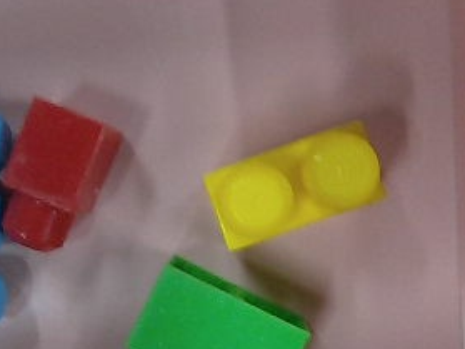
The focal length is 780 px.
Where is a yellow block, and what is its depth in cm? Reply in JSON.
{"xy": [285, 189], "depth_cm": 27.2}
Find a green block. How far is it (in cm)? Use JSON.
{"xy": [204, 331], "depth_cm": 30.2}
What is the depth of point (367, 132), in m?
0.33
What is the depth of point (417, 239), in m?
0.33
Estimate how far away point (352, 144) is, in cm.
26.8
